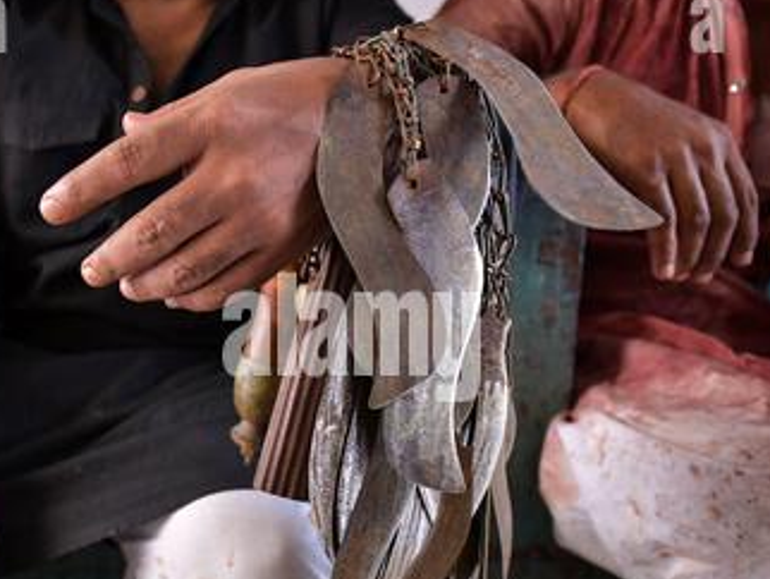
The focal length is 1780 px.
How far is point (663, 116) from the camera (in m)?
1.206
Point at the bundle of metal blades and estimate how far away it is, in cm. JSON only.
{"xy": [462, 403], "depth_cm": 109.0}
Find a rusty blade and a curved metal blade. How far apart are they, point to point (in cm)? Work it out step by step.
Rusty blade: pixel (367, 209), depth: about 102.5 cm
Curved metal blade: pixel (462, 302), depth: about 104.0 cm
Gap in the image plane: about 7.7 cm
Depth gap = 104.0 - 102.5 = 1.5 cm
Straight-line distance = sqrt(gap in the image plane^2 + depth gap^2) = sqrt(7.7^2 + 1.5^2) = 7.8 cm
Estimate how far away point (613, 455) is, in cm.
131.7
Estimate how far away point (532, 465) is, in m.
1.415
